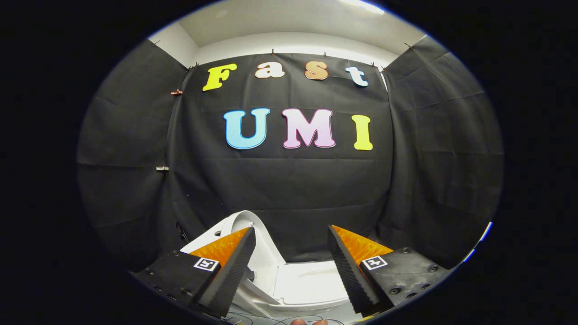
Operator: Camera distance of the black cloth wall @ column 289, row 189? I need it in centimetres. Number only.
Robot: 88.2
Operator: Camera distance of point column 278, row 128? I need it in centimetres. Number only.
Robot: 89.5
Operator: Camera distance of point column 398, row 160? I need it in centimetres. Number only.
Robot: 93.2
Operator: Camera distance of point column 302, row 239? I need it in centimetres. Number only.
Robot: 92.0
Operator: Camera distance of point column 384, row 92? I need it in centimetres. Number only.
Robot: 100.4
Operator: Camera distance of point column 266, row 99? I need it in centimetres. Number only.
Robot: 91.1
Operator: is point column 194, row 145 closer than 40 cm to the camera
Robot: nope
